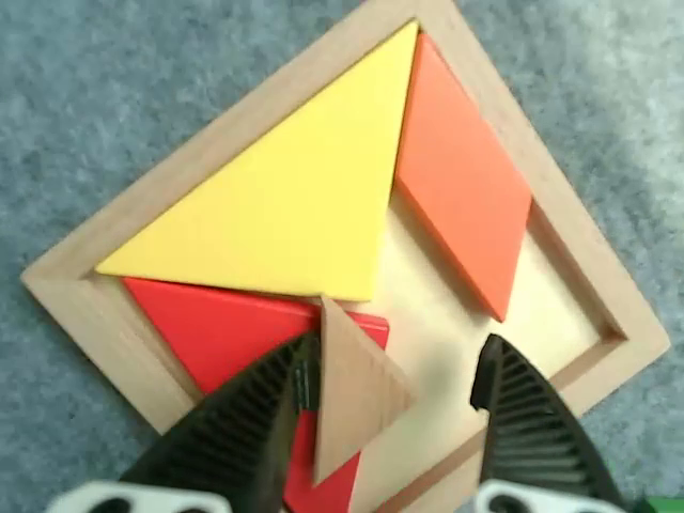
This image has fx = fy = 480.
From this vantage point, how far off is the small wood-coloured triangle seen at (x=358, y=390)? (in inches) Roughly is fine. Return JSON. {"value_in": 5}
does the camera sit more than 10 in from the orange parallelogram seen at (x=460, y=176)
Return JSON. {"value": false}
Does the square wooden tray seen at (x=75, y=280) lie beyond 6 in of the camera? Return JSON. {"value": false}
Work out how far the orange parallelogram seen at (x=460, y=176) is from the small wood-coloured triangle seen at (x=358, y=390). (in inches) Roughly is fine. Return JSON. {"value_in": 2}
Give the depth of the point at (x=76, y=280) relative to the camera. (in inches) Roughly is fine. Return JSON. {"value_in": 5}
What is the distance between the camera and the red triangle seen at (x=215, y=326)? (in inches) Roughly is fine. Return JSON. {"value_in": 5}
